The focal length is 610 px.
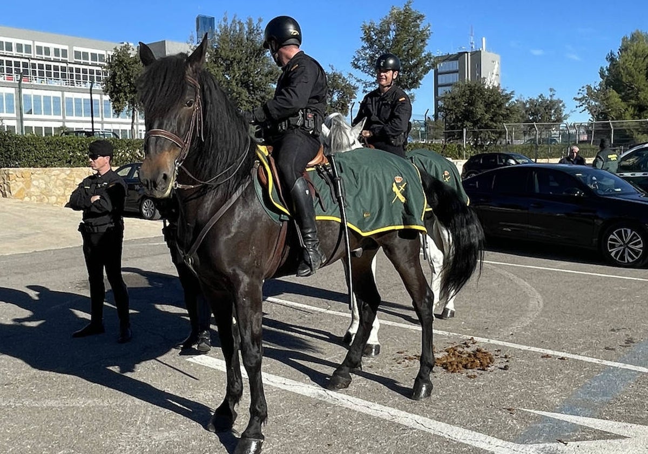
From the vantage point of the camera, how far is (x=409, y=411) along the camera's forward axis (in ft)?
14.5

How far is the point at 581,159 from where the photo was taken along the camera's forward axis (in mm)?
19547

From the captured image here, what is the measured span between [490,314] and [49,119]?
66998mm

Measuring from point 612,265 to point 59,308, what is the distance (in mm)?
8662

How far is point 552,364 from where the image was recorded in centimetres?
536

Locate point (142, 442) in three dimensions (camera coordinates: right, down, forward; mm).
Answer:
(-1182, 1404, 3965)

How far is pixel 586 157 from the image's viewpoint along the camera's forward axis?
1206 inches

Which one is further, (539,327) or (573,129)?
(573,129)

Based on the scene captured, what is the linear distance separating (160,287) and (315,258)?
17.0 ft

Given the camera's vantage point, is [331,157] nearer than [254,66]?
Yes

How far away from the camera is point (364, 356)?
5770 mm

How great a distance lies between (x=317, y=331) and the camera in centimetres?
664

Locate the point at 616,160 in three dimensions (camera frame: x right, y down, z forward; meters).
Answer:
(7.38, -1.67, 15.30)

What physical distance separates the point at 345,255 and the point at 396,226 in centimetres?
49

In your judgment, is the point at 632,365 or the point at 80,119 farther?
the point at 80,119

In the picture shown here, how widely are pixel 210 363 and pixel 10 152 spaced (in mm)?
17542

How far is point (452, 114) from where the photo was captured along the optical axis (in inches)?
1737

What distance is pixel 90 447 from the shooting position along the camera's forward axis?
12.8ft

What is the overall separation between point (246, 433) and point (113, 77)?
38333 millimetres

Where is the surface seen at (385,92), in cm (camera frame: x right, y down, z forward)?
(66, -145, 653)

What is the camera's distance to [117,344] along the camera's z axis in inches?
241

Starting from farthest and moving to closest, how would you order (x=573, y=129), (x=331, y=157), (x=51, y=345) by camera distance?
1. (x=573, y=129)
2. (x=51, y=345)
3. (x=331, y=157)

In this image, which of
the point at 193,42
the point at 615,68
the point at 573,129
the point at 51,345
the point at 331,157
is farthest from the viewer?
the point at 615,68
